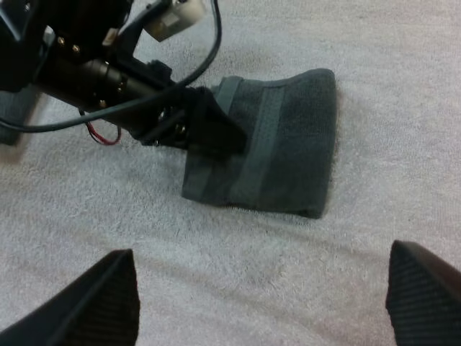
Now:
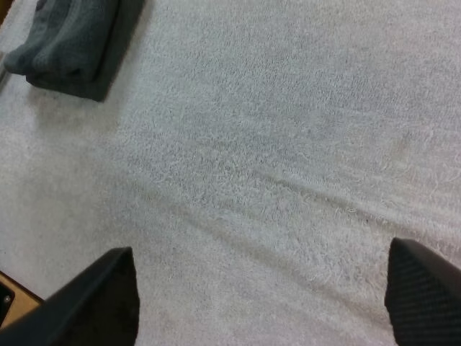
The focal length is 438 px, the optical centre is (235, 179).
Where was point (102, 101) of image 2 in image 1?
[14, 144]
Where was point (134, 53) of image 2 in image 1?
[46, 100]
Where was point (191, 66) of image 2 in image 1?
hidden
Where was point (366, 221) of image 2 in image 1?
[266, 232]
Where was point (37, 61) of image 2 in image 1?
out of view
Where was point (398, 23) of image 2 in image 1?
[280, 69]
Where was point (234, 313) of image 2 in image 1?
[153, 331]
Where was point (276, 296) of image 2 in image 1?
[192, 308]
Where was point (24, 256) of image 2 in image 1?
out of view
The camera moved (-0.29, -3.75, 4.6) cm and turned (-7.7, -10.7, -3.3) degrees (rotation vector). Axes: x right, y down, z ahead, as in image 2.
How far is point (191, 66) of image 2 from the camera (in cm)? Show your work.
In image 1: hidden, so can't triangulate
Depth ≈ 50.4 cm
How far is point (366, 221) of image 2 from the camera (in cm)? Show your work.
In image 1: (266, 232)
Lens distortion: small
Corrected for the turn = (266, 232) rotated by (7.7, 10.7, 3.3) degrees = (348, 178)
Parallax in y = 178 − 221 = -43 px
Pixels from centre = 178 − 179 = -1 px
Depth = (focal length × move down − pixels from centre × move ahead) ÷ parallax = (438 × (-3.75) − (-1) × 4.6) ÷ (-43) = (-1642.5 − (-4.6)) ÷ (-43) = -1637.9 ÷ (-43) = 38.1 cm
